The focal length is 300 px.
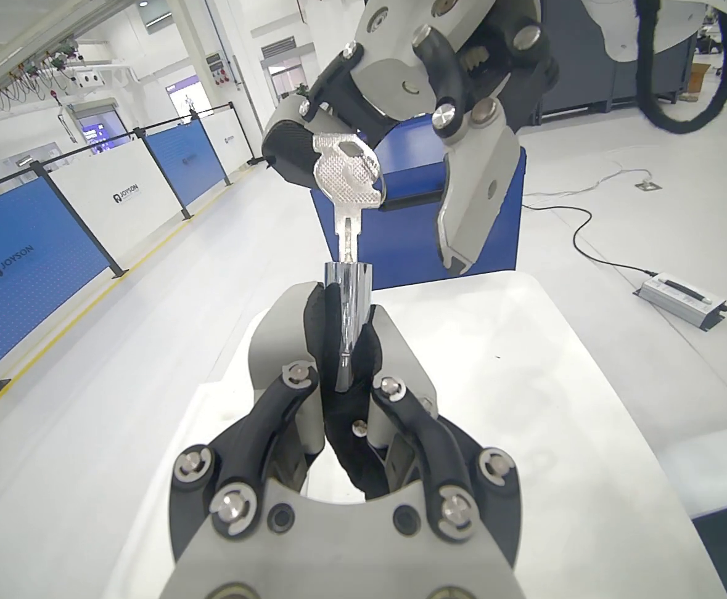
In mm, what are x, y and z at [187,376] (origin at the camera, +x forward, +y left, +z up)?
(1438, 907, -397)

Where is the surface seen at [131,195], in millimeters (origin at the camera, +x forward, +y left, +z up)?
(3142, 2629, 1185)

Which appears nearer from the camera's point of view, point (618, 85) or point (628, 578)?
point (628, 578)

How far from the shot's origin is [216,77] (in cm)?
478.9

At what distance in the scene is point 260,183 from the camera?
446.9 centimetres

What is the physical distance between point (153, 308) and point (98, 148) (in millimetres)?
2340

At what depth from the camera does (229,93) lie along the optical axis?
5088 millimetres

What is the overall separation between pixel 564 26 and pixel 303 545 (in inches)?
178.32

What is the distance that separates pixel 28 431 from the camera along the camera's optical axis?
1.366 meters

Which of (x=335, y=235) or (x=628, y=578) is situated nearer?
(x=628, y=578)

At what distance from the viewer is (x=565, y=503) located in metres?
0.284

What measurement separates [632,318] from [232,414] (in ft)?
4.814

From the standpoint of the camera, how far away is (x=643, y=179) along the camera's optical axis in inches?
79.79

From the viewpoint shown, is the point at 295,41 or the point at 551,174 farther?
the point at 295,41

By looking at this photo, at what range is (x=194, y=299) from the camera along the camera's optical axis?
207.5cm

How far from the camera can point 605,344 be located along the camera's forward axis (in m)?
1.109

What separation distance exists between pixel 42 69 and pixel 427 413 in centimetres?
691.5

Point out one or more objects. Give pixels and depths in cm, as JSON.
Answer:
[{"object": "lock", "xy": [349, 289], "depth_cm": 11.1}, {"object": "white table", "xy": [523, 381], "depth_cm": 40.3}, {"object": "silver key", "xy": [349, 179], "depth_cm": 11.4}]
